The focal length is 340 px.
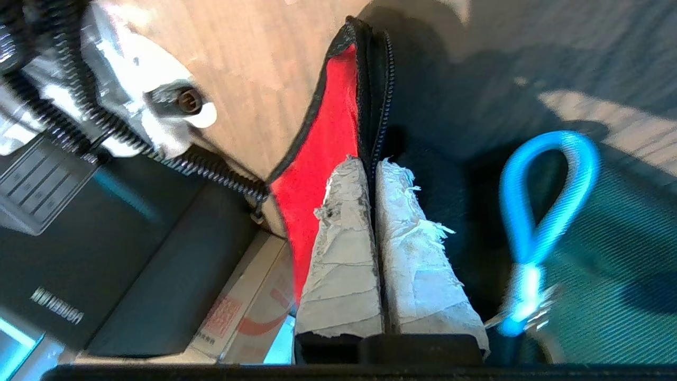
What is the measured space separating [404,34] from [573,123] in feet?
0.308

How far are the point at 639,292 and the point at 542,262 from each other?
1.67 inches

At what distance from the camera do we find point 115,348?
390 mm

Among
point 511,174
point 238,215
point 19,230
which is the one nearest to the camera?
point 511,174

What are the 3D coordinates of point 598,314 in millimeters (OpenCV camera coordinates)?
(110, 51, 144)

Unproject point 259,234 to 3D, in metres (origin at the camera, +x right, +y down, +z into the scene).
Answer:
(-0.157, 0.082, 0.678)

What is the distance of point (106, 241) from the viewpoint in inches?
15.57

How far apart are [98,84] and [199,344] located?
1.463ft

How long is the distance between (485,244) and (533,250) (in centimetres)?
2.9

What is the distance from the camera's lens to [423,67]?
0.183m

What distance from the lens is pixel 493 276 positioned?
0.162m

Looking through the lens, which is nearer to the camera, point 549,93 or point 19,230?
point 549,93

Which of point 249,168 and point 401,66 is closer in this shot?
point 401,66

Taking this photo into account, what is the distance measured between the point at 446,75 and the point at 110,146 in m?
0.389

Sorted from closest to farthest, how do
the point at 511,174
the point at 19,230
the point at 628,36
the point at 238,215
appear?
the point at 628,36
the point at 511,174
the point at 19,230
the point at 238,215

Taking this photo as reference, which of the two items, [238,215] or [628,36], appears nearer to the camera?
[628,36]

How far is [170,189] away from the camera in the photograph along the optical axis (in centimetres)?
42.7

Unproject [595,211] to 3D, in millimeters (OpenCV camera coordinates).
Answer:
(122, 9, 162)

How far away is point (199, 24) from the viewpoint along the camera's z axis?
240 mm

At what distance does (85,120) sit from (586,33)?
446 millimetres

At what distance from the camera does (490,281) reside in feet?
0.533

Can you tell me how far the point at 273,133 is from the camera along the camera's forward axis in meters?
0.321

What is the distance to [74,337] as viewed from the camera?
0.353 m
